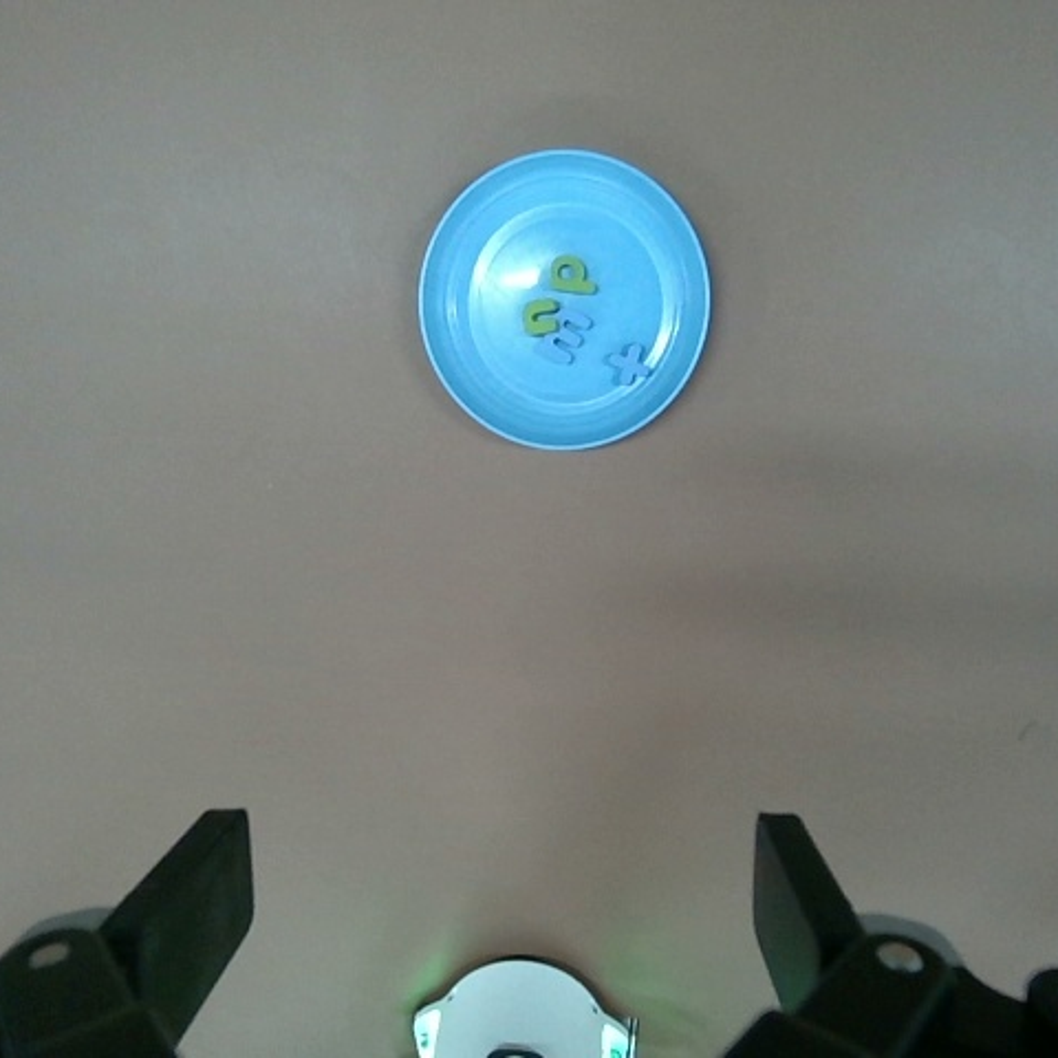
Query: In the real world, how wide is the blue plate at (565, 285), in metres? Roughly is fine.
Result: Probably around 0.20 metres.
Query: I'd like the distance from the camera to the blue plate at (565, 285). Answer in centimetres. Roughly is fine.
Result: Depth: 60 centimetres.
